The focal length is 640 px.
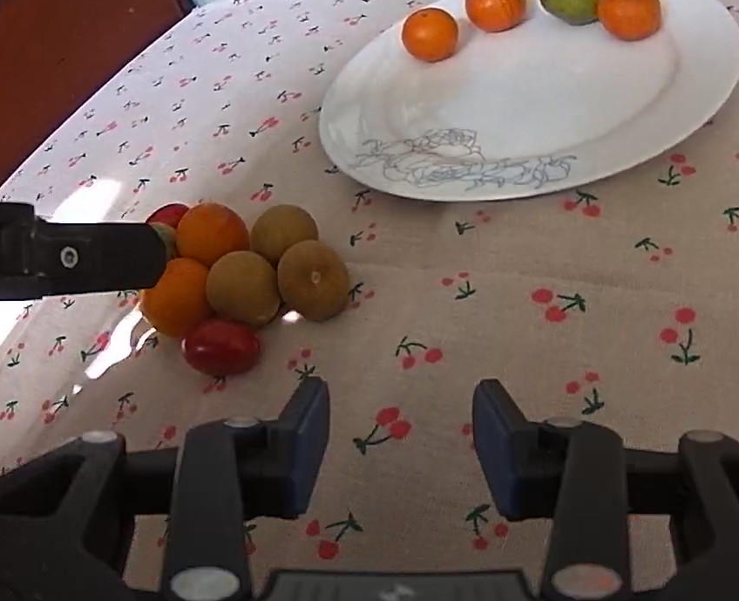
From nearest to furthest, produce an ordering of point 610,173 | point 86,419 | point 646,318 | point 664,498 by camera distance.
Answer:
point 664,498 < point 646,318 < point 610,173 < point 86,419

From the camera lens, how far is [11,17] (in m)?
0.424

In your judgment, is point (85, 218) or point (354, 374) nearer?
point (354, 374)

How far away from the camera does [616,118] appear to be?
245 millimetres

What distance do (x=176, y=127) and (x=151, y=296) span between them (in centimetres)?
18.7

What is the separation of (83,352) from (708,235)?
262mm

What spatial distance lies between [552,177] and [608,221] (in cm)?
2.6

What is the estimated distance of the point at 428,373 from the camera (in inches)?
8.02

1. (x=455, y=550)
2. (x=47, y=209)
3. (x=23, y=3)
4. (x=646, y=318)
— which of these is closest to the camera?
(x=455, y=550)

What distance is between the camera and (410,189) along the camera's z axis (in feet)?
0.806

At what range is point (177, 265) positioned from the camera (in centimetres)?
25.4

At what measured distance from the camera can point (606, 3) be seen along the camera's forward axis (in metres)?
0.271

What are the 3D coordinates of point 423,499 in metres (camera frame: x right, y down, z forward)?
(0.015, 0.056, 0.176)

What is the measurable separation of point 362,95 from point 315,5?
0.190 meters

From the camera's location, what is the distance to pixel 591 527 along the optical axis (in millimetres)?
67

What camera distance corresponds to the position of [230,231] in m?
0.266

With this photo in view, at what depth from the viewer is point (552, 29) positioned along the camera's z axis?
310 mm

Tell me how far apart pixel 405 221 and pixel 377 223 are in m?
0.013

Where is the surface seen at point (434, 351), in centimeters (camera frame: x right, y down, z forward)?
(2.1, 1.6, 20.8)

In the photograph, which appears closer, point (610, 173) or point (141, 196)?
point (610, 173)

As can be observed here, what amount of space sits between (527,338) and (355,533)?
3.12 inches

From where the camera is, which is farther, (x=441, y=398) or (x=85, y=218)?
(x=85, y=218)

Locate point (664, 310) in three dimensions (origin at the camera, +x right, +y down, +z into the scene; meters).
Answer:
(0.091, 0.005, 0.186)
